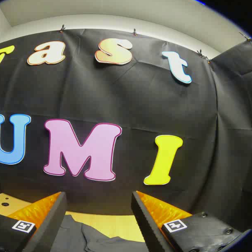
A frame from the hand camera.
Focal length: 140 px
Please determine how far apart the spot at pixel (30, 185) and the spot at pixel (153, 60) are. Report lengths in cm. Round it.
Just about 107 centimetres.
Please determine how far apart the spot at pixel (83, 228) and the spot at pixel (151, 100) are. Report lengths in cm. Round it.
Just about 81 centimetres.
Please determine how far apart the spot at pixel (123, 89) and the spot at pixel (69, 156) are. Report lengths in cm. Round it.
Just about 44 centimetres.
Need depth of the spot at pixel (151, 100) from the camera. Report lengths in cm. Round it.
I'd say 65 centimetres.
Which is the more distant of the spot at pixel (153, 60) and the spot at pixel (83, 228)?
My answer is the spot at pixel (153, 60).
